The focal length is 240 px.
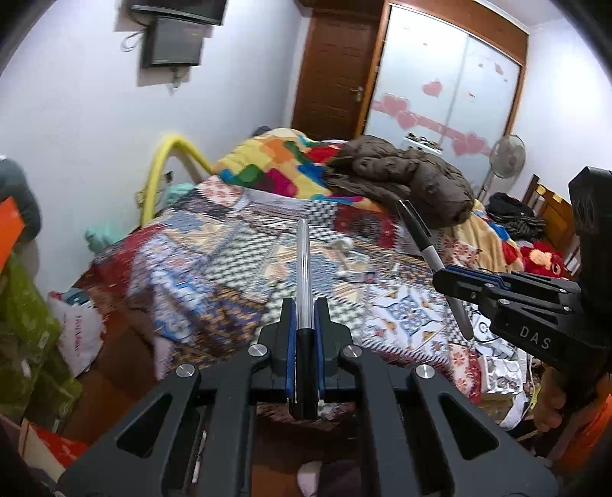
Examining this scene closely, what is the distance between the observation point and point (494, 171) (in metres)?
1.44

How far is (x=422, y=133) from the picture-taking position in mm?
1888

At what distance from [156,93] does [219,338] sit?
4.138ft

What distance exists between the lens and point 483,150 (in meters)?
1.75

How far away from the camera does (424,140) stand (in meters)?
1.72

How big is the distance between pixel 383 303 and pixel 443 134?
2.16 m

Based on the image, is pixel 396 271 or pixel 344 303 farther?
pixel 396 271

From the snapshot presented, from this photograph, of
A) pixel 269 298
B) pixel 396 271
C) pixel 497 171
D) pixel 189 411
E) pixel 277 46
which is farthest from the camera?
pixel 277 46

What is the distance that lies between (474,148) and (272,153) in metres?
2.14

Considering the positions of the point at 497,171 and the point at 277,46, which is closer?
the point at 497,171

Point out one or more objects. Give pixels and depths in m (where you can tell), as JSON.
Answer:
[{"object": "brown jacket", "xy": [402, 180], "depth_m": 0.680}, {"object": "clear pen", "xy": [303, 264]}, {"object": "green bag", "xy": [27, 344]}, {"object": "patchwork bed", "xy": [214, 268], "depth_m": 0.490}, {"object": "white plastic bag", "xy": [77, 333]}, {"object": "bright blanket", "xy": [275, 161], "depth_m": 0.868}]

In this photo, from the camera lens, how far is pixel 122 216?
0.97m

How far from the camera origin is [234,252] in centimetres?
54.7

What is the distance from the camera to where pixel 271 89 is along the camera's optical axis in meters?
2.08

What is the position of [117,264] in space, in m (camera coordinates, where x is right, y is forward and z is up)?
(-0.426, 0.401, -0.040)

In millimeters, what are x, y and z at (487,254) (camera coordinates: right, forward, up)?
(676, 690, -31)

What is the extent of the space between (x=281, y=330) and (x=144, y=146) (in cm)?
135.3

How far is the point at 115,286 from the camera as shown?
399 mm
